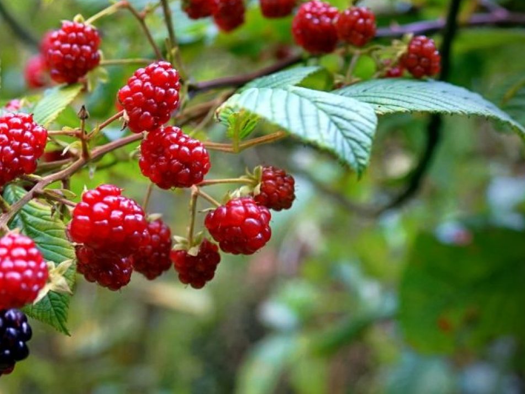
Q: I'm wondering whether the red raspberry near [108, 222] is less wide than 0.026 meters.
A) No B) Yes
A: B)
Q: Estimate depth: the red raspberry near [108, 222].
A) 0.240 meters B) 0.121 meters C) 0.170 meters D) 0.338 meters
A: C)
